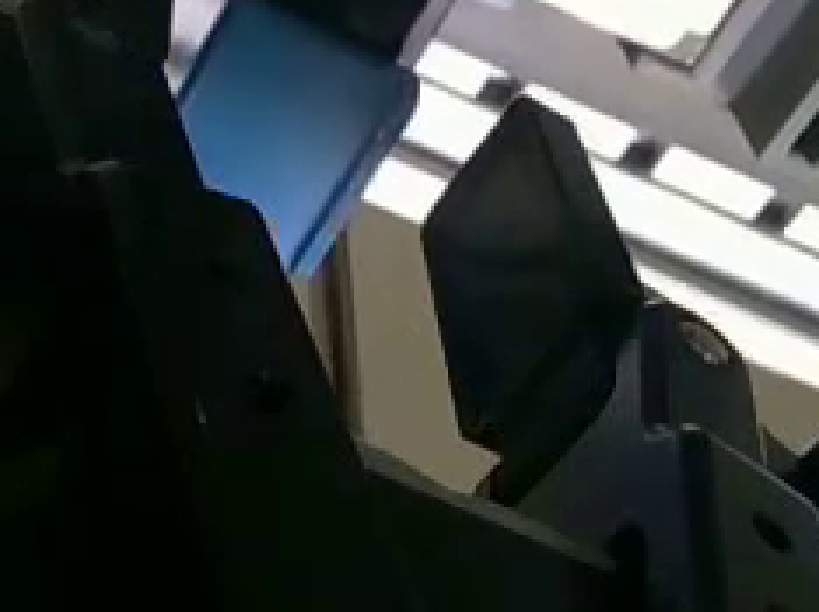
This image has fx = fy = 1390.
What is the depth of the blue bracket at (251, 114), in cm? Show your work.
Physical size ≈ 2.1 cm
Edge pixels: (189, 79), (365, 180)
Size in the image = √((365 − 189)² + (180 − 79)²) = 203 px
Depth = focal length × physical size ÷ size in the image = 1390 × 2.1 ÷ 203 = 14.4 cm
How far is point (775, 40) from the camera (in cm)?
30.7
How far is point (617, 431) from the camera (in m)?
0.109
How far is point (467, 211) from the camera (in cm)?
15.6
